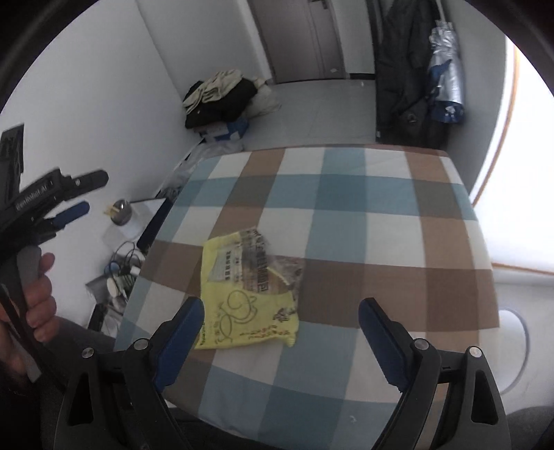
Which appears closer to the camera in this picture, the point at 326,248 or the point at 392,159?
the point at 326,248

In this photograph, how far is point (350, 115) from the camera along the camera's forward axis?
1.213 meters

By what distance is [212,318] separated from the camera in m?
0.194

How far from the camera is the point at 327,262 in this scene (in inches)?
8.15

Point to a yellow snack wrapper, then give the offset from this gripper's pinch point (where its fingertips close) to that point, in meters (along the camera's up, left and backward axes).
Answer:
(248, 294), offset (-0.015, 0.034, -0.069)

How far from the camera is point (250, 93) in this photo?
3.655 ft

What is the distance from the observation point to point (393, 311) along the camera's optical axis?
16.3cm

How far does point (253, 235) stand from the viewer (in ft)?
0.789

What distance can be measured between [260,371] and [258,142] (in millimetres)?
1295

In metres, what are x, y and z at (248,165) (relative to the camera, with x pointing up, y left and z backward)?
(0.121, 0.055, -0.328)

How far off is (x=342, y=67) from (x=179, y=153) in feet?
6.365

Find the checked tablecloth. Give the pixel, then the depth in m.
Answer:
[346,225], 0.225 m

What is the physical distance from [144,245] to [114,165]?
19.80 inches

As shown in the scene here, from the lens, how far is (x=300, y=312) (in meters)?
0.187

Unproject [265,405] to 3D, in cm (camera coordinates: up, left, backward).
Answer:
(-14.3, 1.5, -14.3)

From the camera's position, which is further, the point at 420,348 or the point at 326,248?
the point at 326,248

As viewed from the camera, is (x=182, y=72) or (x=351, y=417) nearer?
(x=351, y=417)

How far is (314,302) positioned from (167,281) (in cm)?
18.2

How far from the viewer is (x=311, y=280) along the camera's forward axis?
0.201 m
